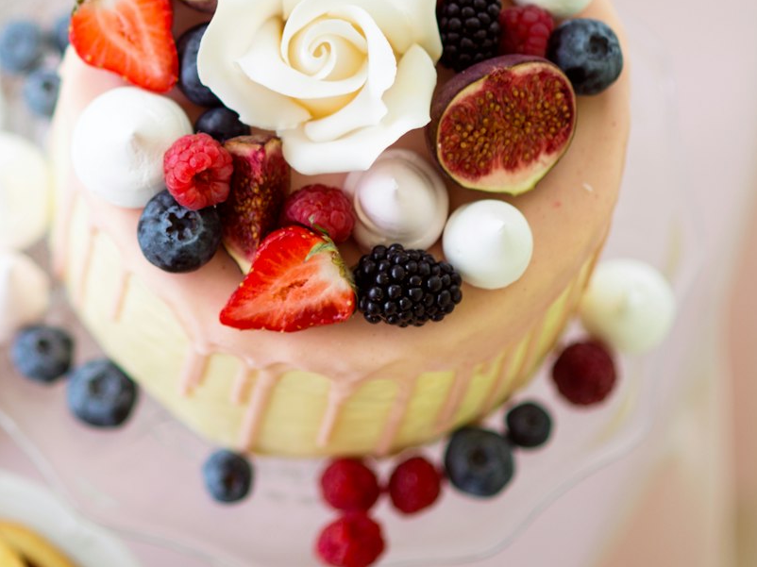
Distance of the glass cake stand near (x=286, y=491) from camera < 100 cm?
Yep

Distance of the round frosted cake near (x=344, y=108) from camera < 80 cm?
Yep

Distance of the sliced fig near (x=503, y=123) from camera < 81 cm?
Yep

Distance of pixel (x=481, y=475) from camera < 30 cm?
Nope

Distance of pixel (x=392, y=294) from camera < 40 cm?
Nope

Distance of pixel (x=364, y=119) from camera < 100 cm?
Yep

